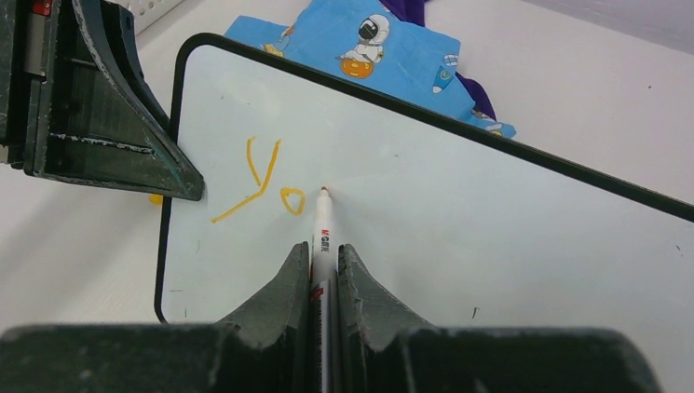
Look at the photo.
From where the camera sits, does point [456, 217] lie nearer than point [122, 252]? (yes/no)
yes
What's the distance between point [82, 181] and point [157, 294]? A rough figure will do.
about 4 inches
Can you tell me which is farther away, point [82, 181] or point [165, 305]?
point [165, 305]
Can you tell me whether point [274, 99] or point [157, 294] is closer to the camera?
point [274, 99]
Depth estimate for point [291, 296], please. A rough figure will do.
about 4 inches
